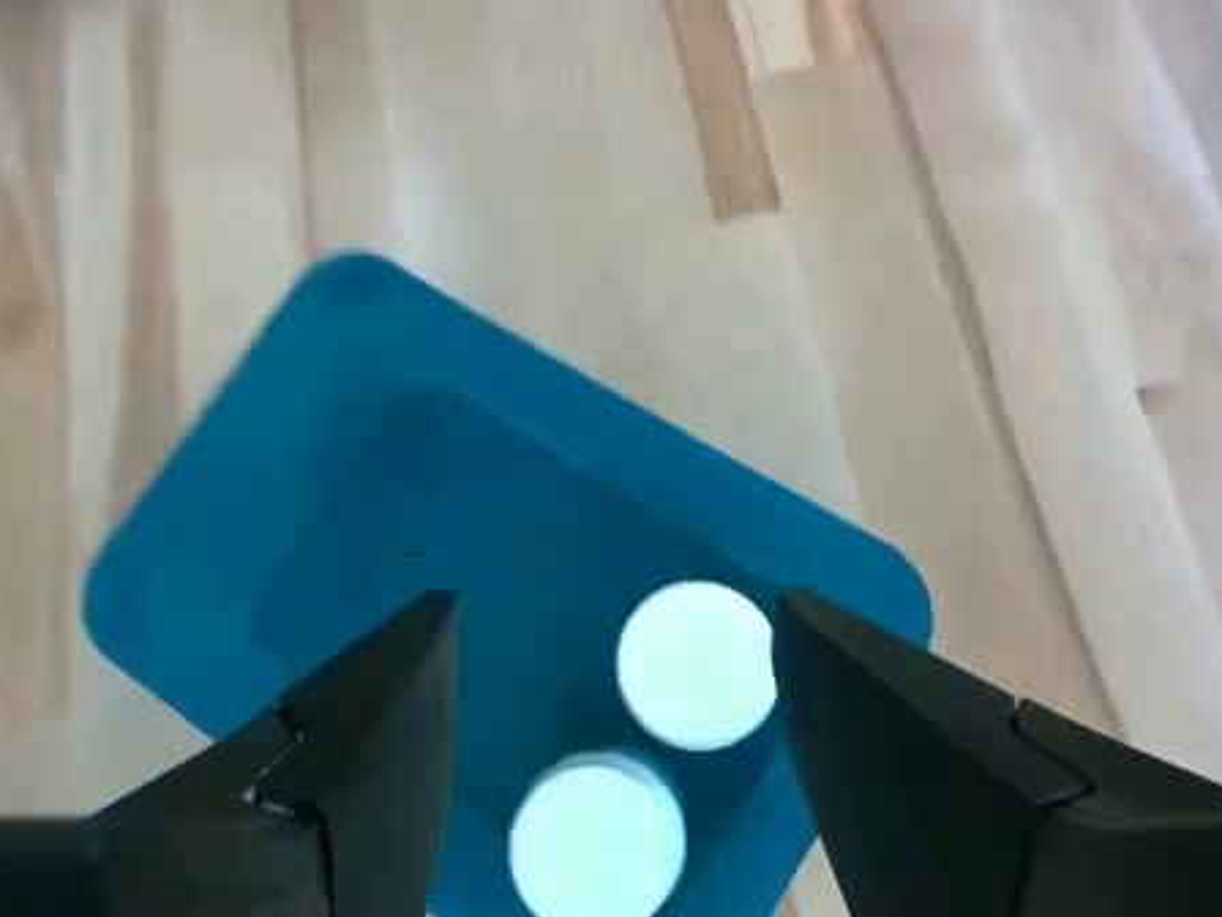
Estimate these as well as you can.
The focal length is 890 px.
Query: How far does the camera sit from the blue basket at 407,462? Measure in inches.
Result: 11.7 inches.
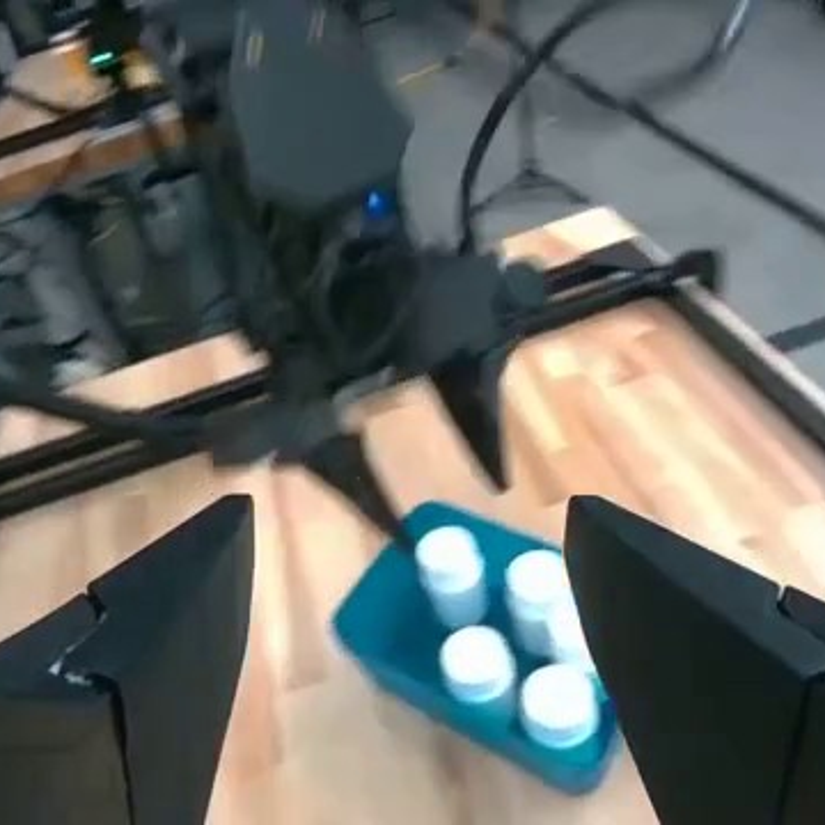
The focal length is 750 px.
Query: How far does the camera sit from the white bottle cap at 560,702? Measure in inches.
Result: 16.0 inches.
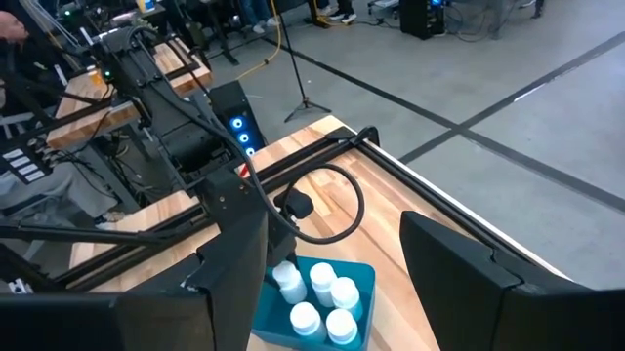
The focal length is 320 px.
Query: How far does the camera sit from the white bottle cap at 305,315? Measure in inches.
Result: 17.1 inches.
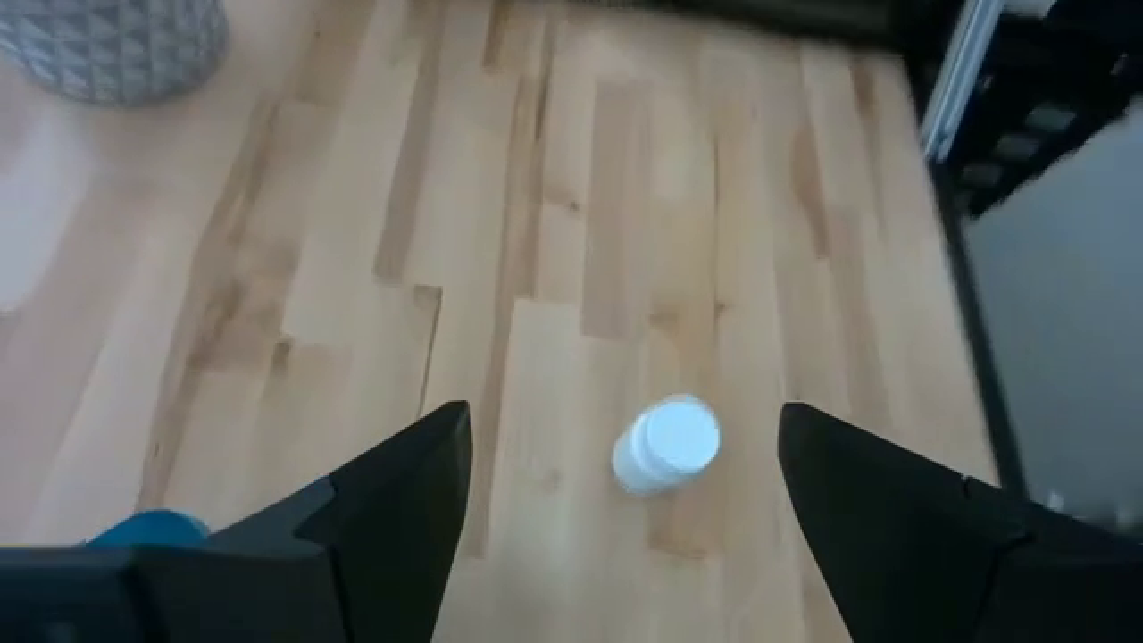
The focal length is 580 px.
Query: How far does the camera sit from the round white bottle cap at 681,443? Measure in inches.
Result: 10.7 inches.
